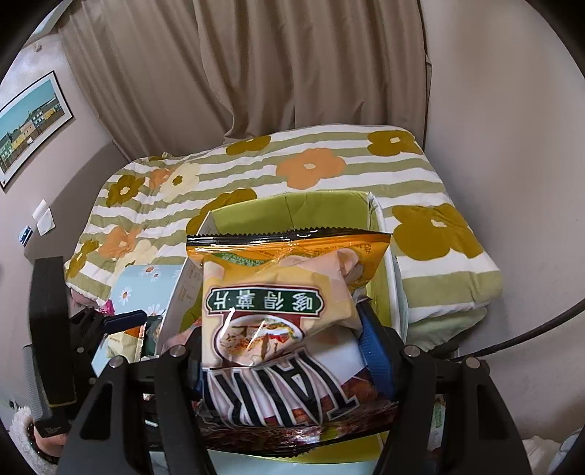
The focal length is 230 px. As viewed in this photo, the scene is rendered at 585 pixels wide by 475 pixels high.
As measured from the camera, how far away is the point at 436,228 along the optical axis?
0.51 meters

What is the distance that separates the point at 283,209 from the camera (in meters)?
0.34

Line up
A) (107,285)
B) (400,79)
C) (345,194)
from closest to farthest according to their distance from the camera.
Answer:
1. (345,194)
2. (107,285)
3. (400,79)

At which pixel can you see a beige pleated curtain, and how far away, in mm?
[256, 66], 888 mm

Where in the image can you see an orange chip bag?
[278, 292]

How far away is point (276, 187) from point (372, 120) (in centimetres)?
79.5

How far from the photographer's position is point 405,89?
864mm

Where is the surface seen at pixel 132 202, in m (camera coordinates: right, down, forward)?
(-0.938, -0.278, 1.034)

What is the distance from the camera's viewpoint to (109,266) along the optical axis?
76.5cm

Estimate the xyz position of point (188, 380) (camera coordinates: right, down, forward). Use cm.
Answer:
(-3.8, 4.7, 6.4)

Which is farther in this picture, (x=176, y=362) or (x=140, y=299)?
(x=140, y=299)

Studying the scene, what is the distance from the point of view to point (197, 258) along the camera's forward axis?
3.90 inches

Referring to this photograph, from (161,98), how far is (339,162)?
1.28m

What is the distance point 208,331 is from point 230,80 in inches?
52.56

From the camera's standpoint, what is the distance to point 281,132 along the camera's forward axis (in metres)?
1.09

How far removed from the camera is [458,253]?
43.2 cm

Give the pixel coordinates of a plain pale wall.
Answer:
[505,110]

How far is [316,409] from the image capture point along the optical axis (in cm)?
6.8

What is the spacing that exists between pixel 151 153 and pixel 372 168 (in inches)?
63.24

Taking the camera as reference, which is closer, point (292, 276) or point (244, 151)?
point (292, 276)

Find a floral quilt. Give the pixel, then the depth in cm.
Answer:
(329, 164), 86.3 cm
